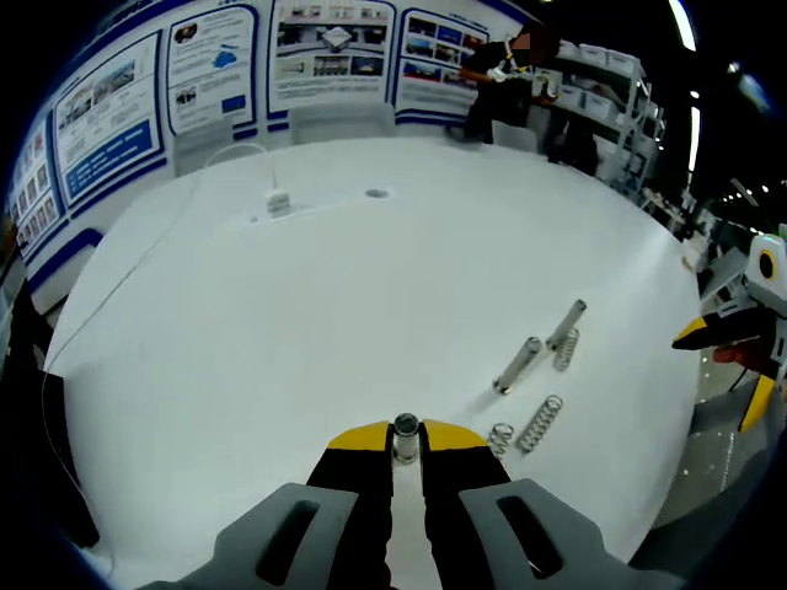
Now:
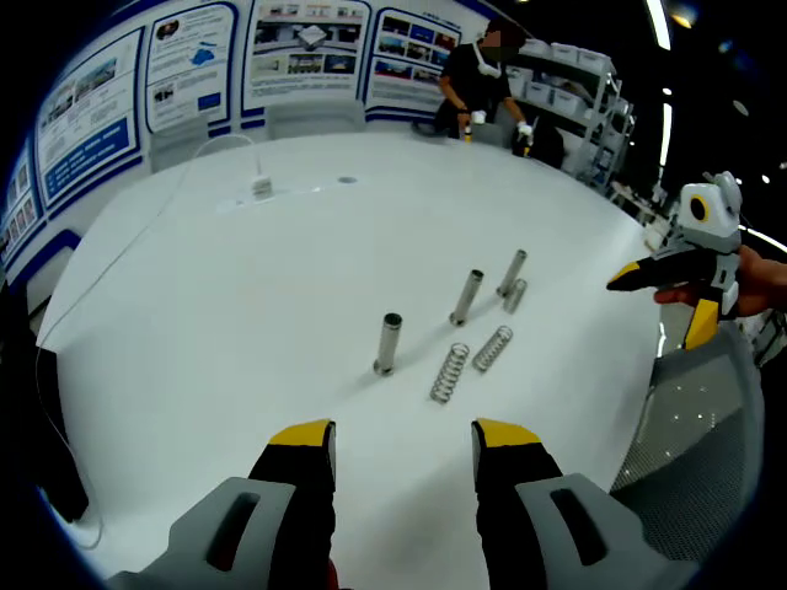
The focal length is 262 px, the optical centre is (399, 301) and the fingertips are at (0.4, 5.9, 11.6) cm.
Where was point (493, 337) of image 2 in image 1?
[541, 408]
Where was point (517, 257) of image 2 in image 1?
[574, 308]
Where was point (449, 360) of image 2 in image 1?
[490, 441]
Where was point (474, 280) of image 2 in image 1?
[528, 352]
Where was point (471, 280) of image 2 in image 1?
[526, 351]
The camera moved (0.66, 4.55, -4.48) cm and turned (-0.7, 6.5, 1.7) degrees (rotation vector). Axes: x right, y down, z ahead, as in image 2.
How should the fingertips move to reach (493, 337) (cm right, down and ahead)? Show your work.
Same point in image 1: (541, 408)
Lens distortion: too large to triangulate
Depth by eye: about 22.7 cm
Right of the camera: about 8.7 cm
Down from the camera: about 3.3 cm
From the fingertips = (right, down, depth) - fingertips = (8.7, 3.3, 22.7) - (0.4, 5.9, 11.6) = (8.3, -2.6, 11.1) cm
Between the fingers? no
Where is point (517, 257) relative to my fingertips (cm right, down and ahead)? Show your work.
Same point in image 1: (574, 308)
Lens distortion: too large to triangulate
Depth by eye: about 24.7 cm
Right of the camera: about 12.1 cm
Down from the camera: about -4.5 cm
From the fingertips = (right, down, depth) - fingertips = (12.1, -4.5, 24.7) - (0.4, 5.9, 11.6) = (11.7, -10.4, 13.1) cm
Between the fingers? no
